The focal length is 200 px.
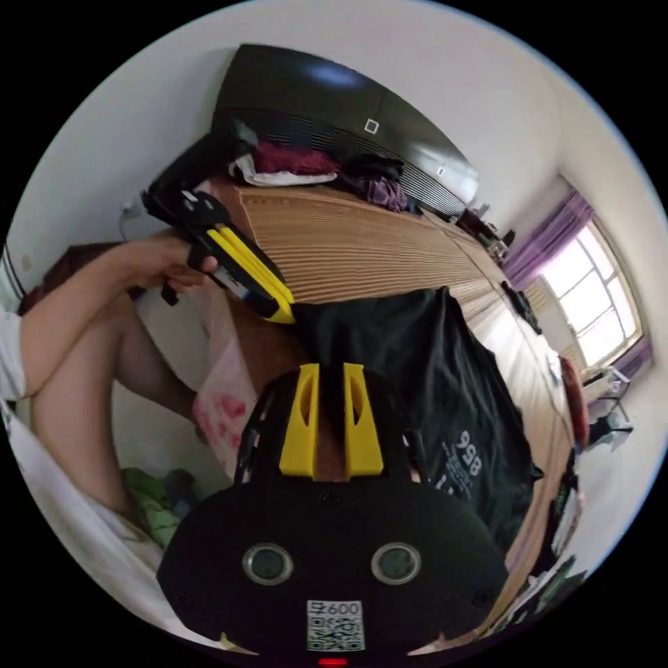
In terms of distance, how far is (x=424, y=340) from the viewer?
517 mm

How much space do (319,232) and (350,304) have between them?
13.04 inches

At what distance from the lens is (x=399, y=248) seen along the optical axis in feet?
2.60

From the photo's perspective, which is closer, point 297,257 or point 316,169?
point 297,257

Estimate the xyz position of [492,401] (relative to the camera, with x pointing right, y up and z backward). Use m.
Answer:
(0.578, -0.203, -0.540)

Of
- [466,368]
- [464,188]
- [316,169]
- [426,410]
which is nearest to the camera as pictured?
[426,410]

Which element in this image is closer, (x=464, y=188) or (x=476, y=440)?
(x=476, y=440)

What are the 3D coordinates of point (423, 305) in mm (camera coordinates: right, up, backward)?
(307, 124, -597)

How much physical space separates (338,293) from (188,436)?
113.0cm

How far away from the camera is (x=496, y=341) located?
77.2 centimetres

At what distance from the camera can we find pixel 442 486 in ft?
1.12

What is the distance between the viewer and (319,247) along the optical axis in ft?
1.89

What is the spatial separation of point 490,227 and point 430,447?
13.060ft

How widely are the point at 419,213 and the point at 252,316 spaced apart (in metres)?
1.65

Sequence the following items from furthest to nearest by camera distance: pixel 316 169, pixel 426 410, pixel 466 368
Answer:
1. pixel 316 169
2. pixel 466 368
3. pixel 426 410

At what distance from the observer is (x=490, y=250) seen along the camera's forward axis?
237.7 cm

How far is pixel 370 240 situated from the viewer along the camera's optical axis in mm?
727

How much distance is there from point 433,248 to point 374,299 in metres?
0.82

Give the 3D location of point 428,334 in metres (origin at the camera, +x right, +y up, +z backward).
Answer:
(0.289, 0.028, -0.535)

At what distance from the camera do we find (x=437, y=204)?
78.92 inches

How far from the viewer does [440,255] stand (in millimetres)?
994

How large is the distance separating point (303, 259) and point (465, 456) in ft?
2.32
